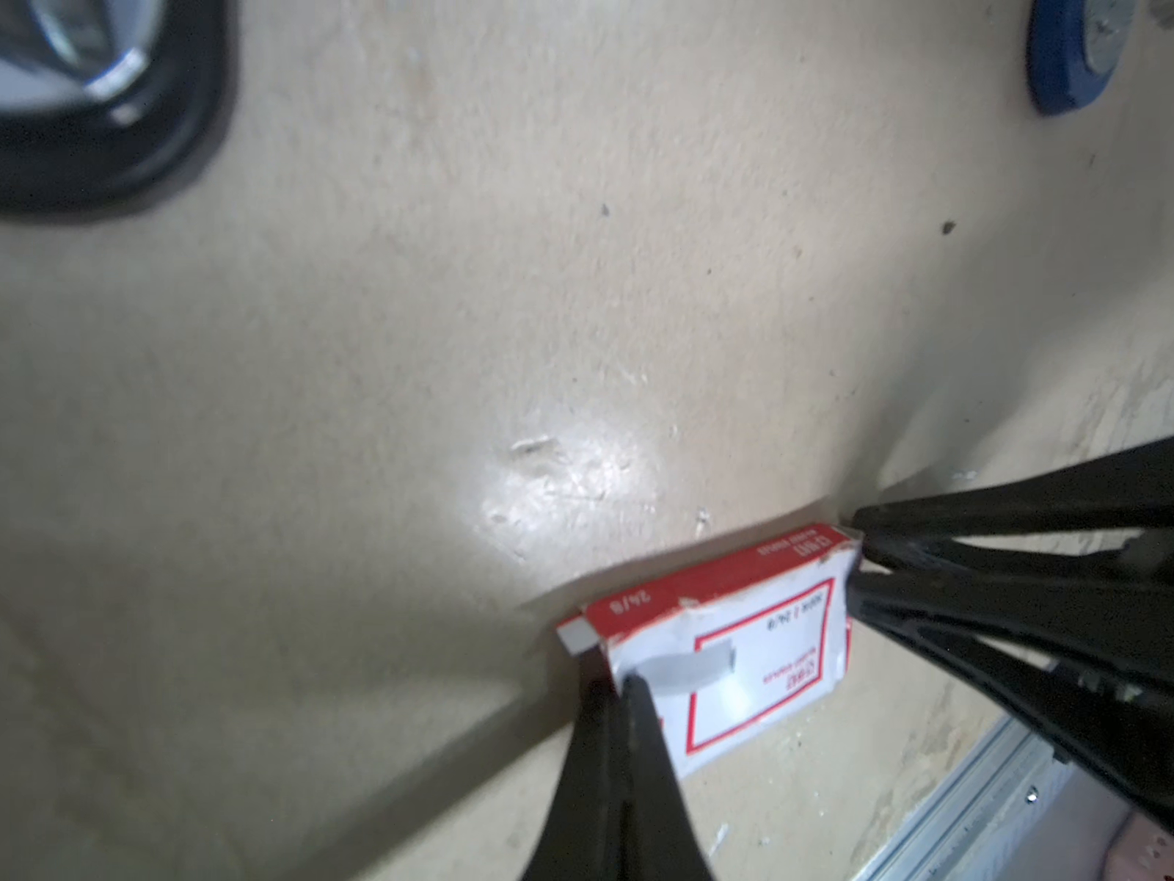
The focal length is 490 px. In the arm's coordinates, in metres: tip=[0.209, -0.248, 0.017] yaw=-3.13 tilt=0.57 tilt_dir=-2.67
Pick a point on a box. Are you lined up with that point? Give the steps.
Box: at (734, 634)
Spot straight below the gripper: (593, 685)
Gap right in the image ≈ 0.028 m
Gap up in the image ≈ 0.007 m
Image right, in the arm's axes = (cos(yaw), sin(yaw)) = (cos(-3.13), sin(-3.13)) = (-1.000, -0.012)
Image up, in the arm's axes = (-sin(yaw), cos(yaw)) = (0.012, -1.000)
Move = gap right * image right + gap up * image up = 0.028 * (-1.000, -0.012) + 0.007 * (0.012, -1.000) = (-0.028, -0.007) m
New position = tip + move = (0.209, -0.248) + (-0.028, -0.007) = (0.181, -0.255) m
Length of the move = sqrt((-0.028)^2 + (-0.007)^2) = 0.029 m
Lined up (within 0.02 m)? 0.029 >= 0.02, so no
